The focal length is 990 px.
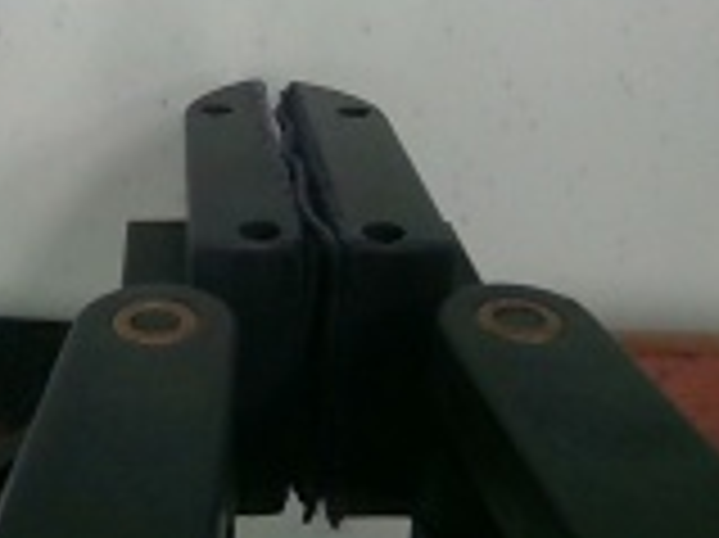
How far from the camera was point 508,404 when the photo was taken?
68mm

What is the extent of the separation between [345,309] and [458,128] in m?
0.044

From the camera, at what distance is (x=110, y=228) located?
10.3cm

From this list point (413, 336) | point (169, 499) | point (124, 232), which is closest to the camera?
point (169, 499)

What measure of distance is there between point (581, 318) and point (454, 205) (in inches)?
1.58

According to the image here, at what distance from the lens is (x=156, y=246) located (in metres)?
0.088

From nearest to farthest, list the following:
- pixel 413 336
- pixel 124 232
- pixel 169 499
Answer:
pixel 169 499, pixel 413 336, pixel 124 232

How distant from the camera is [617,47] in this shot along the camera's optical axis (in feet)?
0.405

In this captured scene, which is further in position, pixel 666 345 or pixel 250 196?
pixel 666 345

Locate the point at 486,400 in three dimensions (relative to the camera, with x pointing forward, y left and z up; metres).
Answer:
(0.069, -0.008, -0.009)

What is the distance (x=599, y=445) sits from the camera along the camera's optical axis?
66 millimetres

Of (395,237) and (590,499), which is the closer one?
(590,499)

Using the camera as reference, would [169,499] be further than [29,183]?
No

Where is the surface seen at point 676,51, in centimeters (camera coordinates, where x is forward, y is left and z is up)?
(12.7, -3.8, 2.7)

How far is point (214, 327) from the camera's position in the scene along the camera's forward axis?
0.239ft

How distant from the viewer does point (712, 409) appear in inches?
4.64

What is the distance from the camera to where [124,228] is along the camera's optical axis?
10.3 centimetres

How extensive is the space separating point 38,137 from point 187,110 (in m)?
0.016

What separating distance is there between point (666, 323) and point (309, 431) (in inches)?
2.40

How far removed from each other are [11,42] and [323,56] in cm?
3.4

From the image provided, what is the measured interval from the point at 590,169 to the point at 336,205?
5.1 centimetres

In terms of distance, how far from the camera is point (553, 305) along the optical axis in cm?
8.1

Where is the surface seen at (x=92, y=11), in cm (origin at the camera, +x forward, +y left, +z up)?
(10.0, 2.8, 2.7)
